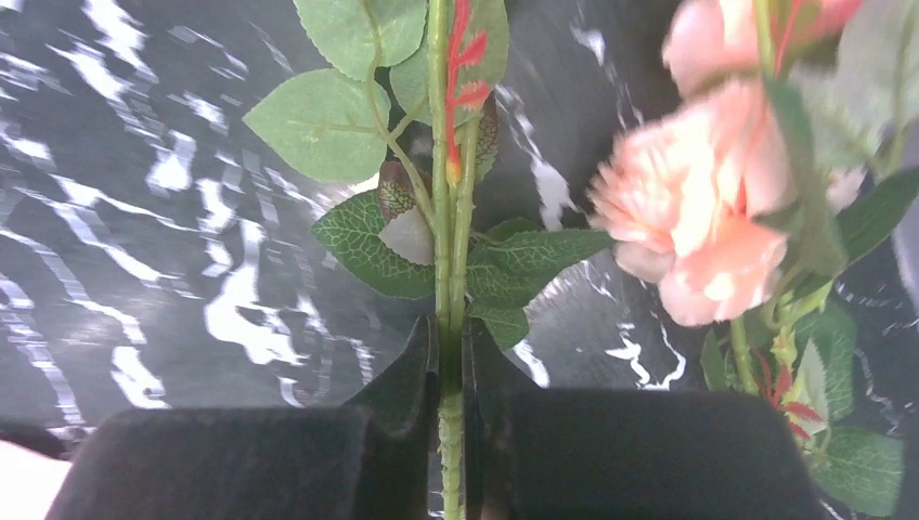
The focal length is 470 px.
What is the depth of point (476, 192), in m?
0.170
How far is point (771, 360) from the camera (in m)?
0.155
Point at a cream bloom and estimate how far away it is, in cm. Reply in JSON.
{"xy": [697, 172], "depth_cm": 12.9}
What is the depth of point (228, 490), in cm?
3.0
